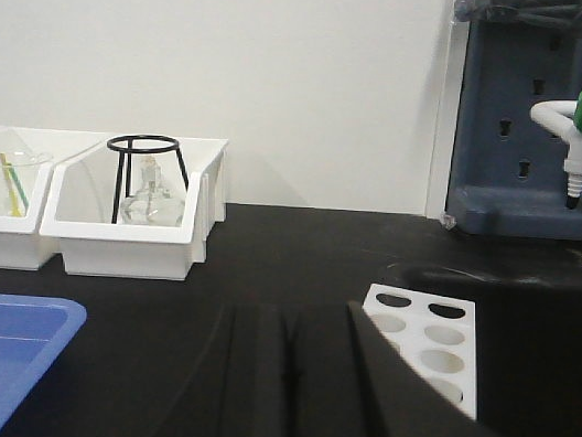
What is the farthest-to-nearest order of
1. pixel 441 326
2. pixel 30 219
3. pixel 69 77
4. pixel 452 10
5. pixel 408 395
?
1. pixel 69 77
2. pixel 452 10
3. pixel 30 219
4. pixel 441 326
5. pixel 408 395

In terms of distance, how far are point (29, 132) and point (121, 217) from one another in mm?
254

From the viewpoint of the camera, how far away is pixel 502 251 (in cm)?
69.0

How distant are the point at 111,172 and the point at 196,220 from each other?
0.197m

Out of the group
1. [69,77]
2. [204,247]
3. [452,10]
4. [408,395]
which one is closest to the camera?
[408,395]

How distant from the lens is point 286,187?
0.823 m

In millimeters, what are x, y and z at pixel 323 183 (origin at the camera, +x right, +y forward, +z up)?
(49, 816, 52)

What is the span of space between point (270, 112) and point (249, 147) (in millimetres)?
62

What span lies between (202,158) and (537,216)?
0.440 metres

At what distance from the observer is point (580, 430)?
400 millimetres

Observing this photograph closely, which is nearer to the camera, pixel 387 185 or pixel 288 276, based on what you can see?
pixel 288 276

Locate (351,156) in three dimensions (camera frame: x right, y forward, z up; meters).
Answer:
(0.088, 0.799, 0.091)

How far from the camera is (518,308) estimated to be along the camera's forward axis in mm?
565

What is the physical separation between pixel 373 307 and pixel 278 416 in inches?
11.25

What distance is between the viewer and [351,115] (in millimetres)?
778

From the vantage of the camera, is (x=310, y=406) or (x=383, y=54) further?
(x=383, y=54)

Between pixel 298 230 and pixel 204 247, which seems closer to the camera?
pixel 204 247

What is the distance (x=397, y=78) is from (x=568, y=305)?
364 millimetres

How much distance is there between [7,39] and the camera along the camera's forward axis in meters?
0.772

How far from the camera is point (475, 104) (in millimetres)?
735

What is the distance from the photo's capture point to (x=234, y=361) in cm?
9.1

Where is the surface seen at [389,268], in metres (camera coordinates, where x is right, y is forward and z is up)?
(0.113, 0.632, -0.058)

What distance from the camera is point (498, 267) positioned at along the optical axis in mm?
646
